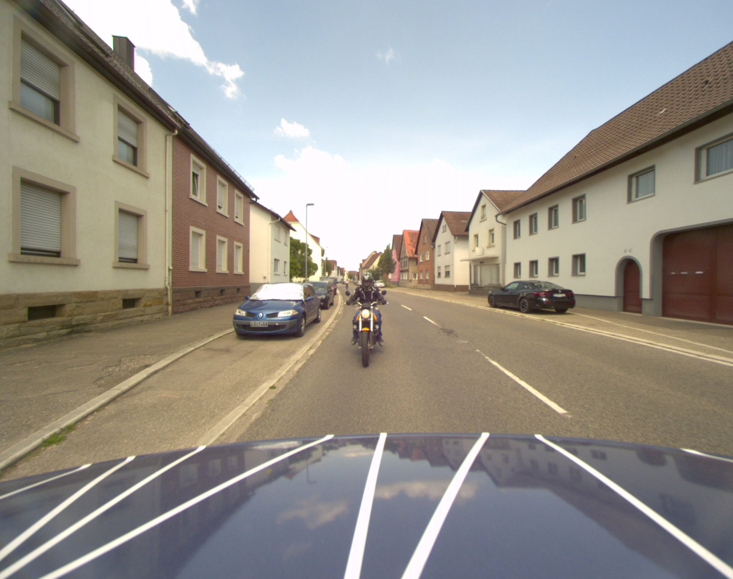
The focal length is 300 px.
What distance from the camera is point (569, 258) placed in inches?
566

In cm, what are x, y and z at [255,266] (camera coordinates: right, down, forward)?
(-892, -189, 2513)

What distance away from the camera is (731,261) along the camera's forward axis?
798cm

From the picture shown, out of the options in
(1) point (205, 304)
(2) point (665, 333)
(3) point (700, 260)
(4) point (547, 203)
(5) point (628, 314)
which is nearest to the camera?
(2) point (665, 333)

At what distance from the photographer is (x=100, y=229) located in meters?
8.35

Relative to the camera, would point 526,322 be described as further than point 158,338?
Yes

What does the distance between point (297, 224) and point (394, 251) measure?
22606 millimetres

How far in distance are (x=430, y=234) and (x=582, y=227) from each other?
2880 cm

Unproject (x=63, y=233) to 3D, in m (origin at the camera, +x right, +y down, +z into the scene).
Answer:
(-6.92, -1.30, 7.34)

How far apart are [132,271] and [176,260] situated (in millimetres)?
2468

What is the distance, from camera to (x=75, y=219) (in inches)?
300

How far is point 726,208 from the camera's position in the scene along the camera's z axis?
25.4 feet

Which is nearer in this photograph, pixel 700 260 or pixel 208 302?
pixel 700 260

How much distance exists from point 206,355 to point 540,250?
1725 centimetres

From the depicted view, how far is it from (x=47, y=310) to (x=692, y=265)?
17517mm

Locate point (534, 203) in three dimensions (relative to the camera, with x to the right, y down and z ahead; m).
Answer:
(10.02, -5.12, 17.20)

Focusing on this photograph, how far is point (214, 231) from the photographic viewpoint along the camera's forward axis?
14956mm

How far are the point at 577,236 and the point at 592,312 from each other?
3.79 meters

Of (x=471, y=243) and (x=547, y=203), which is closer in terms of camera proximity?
(x=547, y=203)

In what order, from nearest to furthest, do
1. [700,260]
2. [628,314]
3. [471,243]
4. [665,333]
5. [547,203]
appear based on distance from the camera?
[665,333], [700,260], [628,314], [547,203], [471,243]

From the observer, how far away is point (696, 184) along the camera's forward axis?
8.55 metres

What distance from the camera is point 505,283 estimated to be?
833 inches

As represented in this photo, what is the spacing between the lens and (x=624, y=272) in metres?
11.5
